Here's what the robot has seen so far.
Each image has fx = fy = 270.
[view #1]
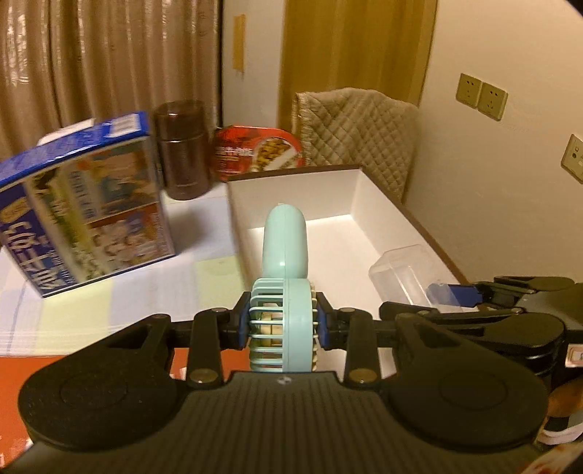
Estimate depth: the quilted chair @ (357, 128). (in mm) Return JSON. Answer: {"answer_mm": 675}
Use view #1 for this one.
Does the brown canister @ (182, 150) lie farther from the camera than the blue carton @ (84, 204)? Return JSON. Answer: {"answer": true}
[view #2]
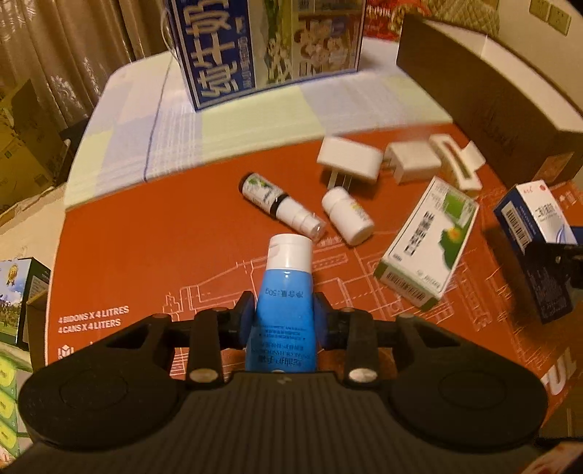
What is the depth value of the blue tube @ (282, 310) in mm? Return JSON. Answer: {"answer_mm": 134}
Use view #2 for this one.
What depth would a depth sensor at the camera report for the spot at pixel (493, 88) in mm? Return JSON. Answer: {"answer_mm": 226}
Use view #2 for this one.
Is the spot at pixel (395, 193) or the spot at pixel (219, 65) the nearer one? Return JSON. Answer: {"answer": "spot at pixel (395, 193)"}
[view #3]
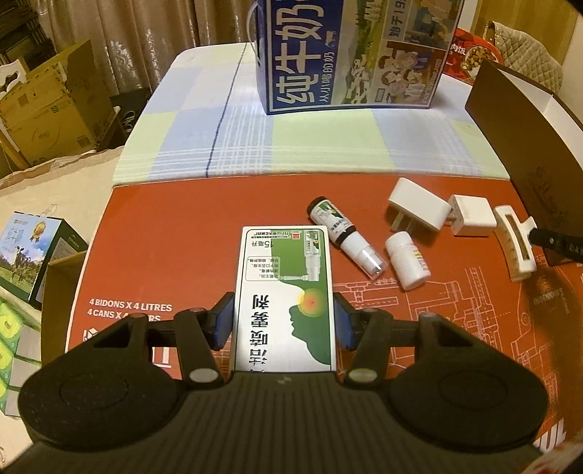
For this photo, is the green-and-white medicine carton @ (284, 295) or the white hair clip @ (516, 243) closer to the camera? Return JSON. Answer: {"answer": "green-and-white medicine carton"}
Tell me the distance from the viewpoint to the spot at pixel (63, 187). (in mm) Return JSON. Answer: {"answer_mm": 653}
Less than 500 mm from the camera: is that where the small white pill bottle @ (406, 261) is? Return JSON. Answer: {"answer": true}
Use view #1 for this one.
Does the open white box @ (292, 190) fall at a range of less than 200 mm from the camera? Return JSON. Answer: {"answer": false}
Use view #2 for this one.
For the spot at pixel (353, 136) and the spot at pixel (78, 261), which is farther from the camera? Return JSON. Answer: {"answer": "spot at pixel (353, 136)"}
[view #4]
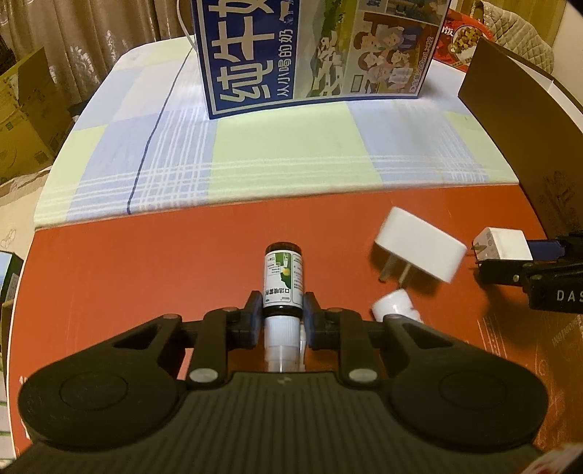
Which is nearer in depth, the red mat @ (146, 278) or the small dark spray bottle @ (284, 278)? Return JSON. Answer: {"answer": "small dark spray bottle"}
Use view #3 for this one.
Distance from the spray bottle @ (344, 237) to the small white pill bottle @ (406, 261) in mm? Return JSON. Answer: {"answer_mm": 57}
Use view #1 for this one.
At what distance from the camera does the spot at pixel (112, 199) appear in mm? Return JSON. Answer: {"answer_mm": 310}
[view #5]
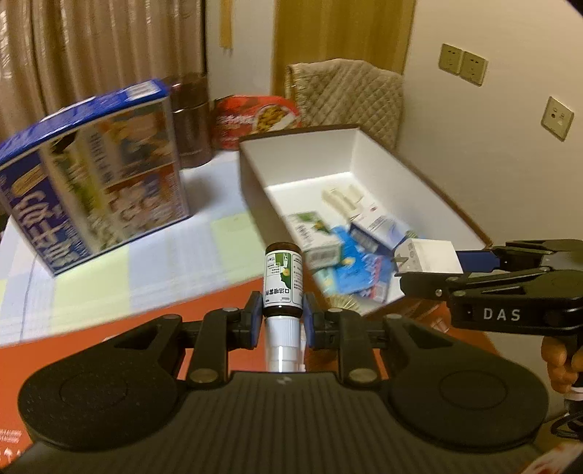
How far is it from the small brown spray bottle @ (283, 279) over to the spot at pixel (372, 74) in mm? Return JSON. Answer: {"answer_mm": 774}
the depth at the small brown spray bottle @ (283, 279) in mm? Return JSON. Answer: {"answer_mm": 145}
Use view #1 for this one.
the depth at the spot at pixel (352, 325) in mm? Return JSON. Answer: {"answer_mm": 91}
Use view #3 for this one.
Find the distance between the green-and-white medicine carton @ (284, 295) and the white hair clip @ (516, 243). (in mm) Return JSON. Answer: {"answer_mm": 262}
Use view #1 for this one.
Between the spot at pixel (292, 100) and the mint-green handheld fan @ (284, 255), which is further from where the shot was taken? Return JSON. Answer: {"answer": "spot at pixel (292, 100)"}
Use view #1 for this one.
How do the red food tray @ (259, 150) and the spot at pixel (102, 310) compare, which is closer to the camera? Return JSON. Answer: {"answer": "spot at pixel (102, 310)"}
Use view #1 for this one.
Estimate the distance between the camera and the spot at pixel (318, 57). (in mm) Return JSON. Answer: {"answer_mm": 568}
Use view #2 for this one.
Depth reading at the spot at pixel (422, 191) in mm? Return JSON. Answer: {"answer_mm": 260}
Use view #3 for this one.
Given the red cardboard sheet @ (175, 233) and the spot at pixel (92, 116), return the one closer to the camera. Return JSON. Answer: {"answer": "red cardboard sheet @ (175, 233)"}
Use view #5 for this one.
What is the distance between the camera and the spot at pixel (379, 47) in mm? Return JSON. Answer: {"answer_mm": 676}
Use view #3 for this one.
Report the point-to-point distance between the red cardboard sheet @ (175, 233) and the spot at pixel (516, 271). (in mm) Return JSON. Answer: {"answer_mm": 363}
